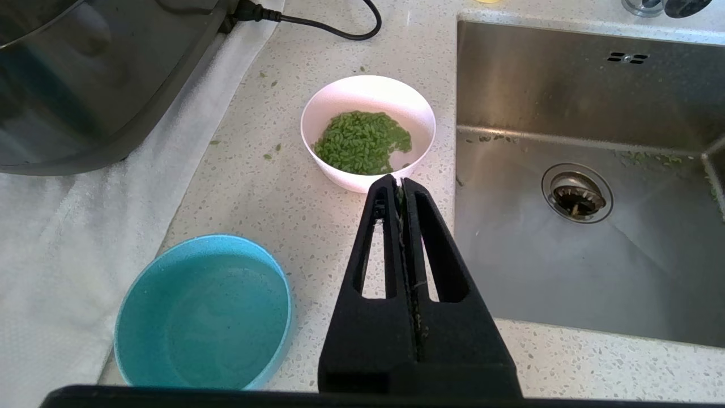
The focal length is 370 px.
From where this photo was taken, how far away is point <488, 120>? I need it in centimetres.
About 52.5 centimetres.
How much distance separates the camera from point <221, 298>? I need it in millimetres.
About 275 millimetres.
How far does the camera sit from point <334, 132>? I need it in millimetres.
About 333 millimetres.
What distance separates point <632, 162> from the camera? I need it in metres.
About 0.508 metres.
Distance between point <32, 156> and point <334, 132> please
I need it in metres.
About 0.211 metres.
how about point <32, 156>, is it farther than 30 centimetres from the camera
No.
